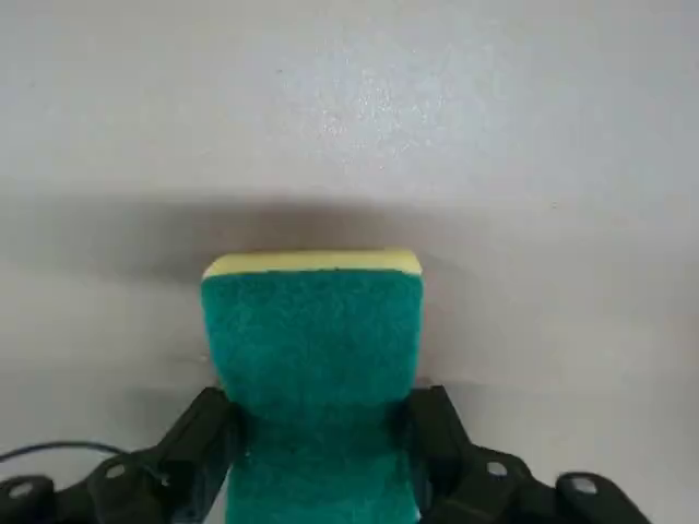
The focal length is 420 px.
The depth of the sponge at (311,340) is 127 mm.
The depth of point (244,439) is 136 mm.
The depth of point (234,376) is 130 mm.
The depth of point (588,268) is 157 mm.
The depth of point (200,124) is 141 mm.
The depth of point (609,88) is 144 mm.
